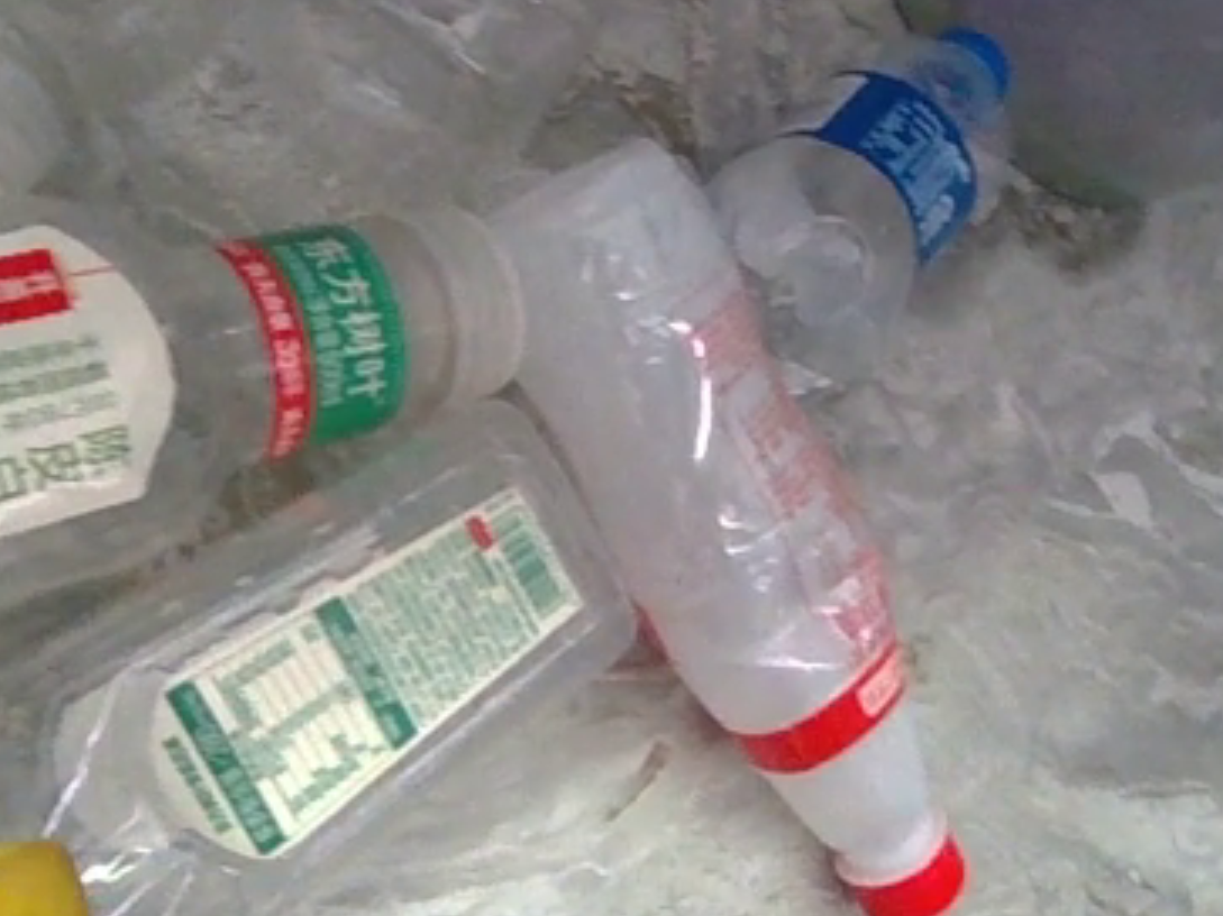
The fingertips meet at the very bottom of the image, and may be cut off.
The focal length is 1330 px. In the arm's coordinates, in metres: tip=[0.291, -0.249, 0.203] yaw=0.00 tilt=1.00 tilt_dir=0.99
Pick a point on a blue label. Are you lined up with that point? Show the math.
Blue label: pixel (891, 122)
Where the gripper would land if it went straight down: (137, 883)
Gap right in the picture ≈ 0.161 m
Gap up in the picture ≈ 0.186 m
Picture right, in the arm's axes = (cos(yaw), sin(yaw)) = (cos(0.00), sin(0.00)) = (1.000, 0.000)
Picture up, in the arm's axes = (-sin(yaw), cos(yaw)) = (0.000, 1.000)
Move = gap right · picture right + gap up · picture up = 0.161 · (1.000, 0.000) + 0.186 · (0.000, 1.000) = (0.161, 0.186) m
Target = tip + move = (0.291, -0.249) + (0.161, 0.186) = (0.452, -0.063) m
Length of the move = √(0.161² + 0.186²) = 0.246 m
Lined up (within 0.02 m)? 0.246 ≥ 0.02, so no
